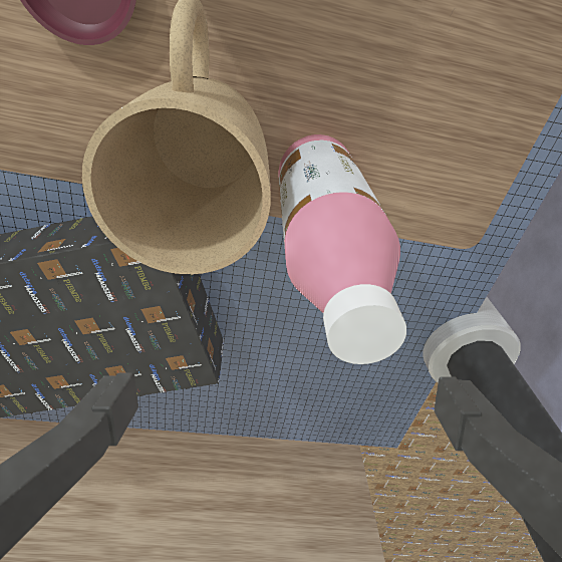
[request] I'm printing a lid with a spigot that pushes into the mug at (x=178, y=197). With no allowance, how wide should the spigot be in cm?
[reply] 8.2 centimetres.
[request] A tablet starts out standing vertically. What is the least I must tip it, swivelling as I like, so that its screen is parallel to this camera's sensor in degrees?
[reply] 55 degrees.
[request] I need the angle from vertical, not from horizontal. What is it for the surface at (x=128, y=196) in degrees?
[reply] 1 degree.
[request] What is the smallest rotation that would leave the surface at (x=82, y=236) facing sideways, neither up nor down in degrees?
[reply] 0 degrees.
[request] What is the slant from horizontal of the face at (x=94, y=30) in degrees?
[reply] 46 degrees.
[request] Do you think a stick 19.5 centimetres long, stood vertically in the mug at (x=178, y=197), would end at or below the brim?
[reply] No.
